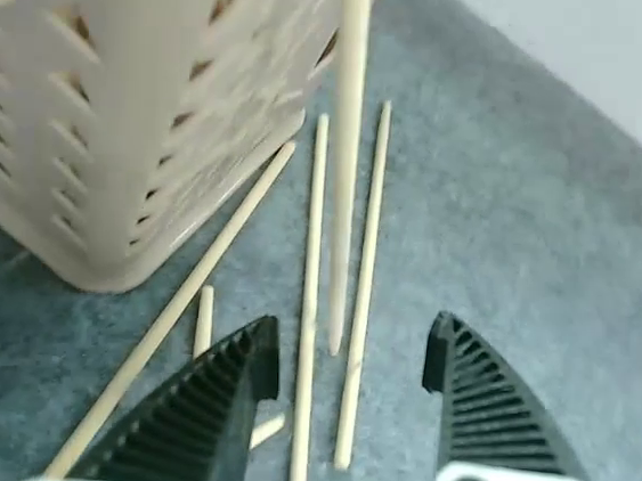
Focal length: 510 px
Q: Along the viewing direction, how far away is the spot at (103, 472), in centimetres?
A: approx. 8.0cm
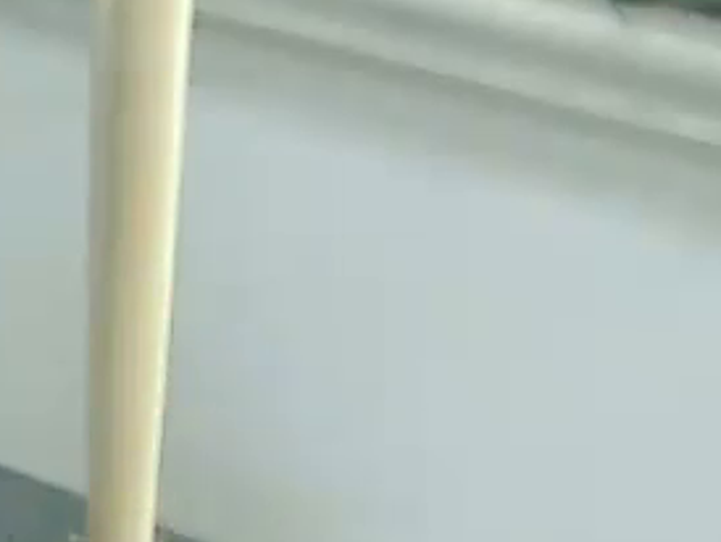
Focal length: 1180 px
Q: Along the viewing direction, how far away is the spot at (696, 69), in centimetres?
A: approx. 38.1cm
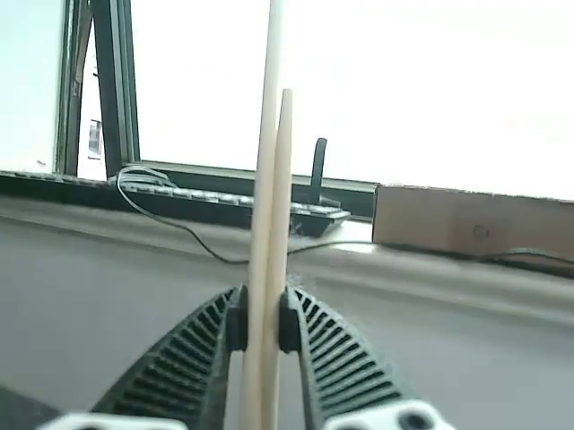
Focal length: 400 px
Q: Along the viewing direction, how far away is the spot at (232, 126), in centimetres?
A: approx. 68.9cm
